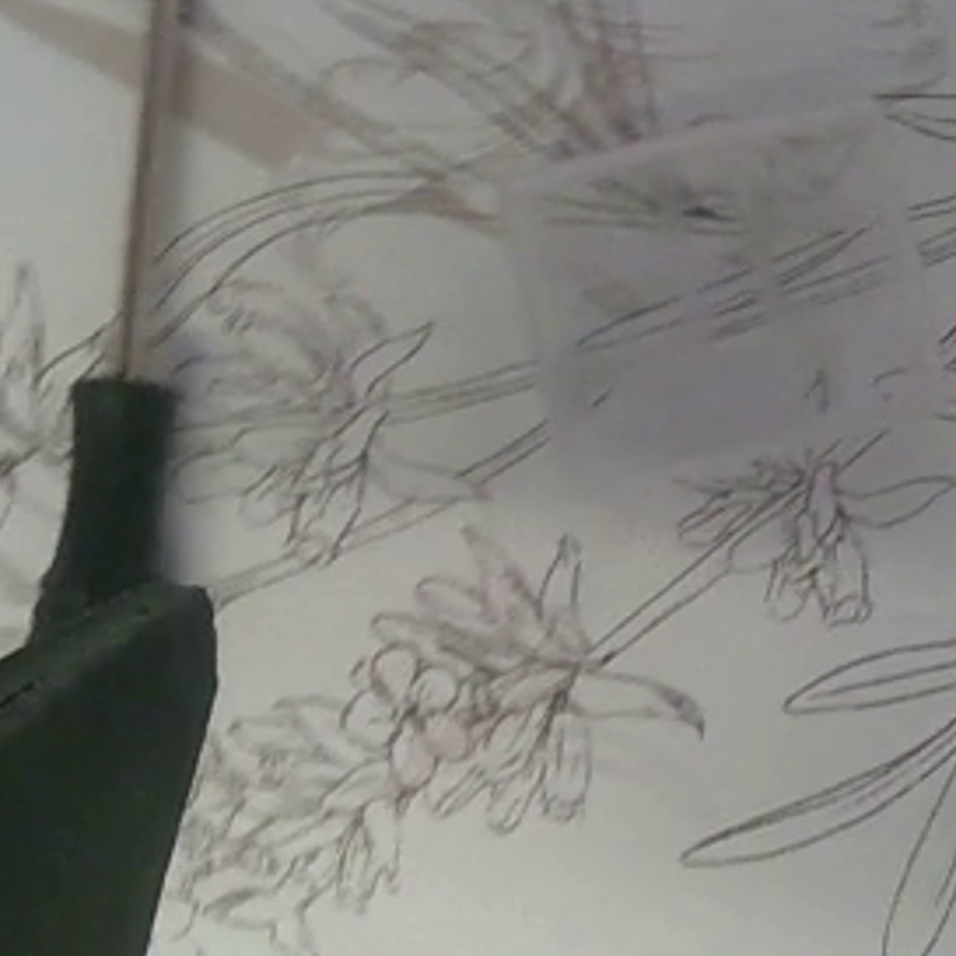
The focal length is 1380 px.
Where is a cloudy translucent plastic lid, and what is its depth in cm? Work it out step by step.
Pixel: (719, 274)
Endpoints: (532, 335), (914, 249)
Size in pixels = √((914 - 532)² + (335 - 249)²) = 392 px
Physical size ≈ 6.2 cm
Depth = focal length × physical size / size in pixels = 1380 × 6.2 / 392 = 21.8 cm
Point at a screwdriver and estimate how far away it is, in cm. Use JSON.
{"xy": [117, 414], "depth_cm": 20.7}
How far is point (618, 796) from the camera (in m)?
0.220
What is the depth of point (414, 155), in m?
0.218
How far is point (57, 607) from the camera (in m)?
0.204
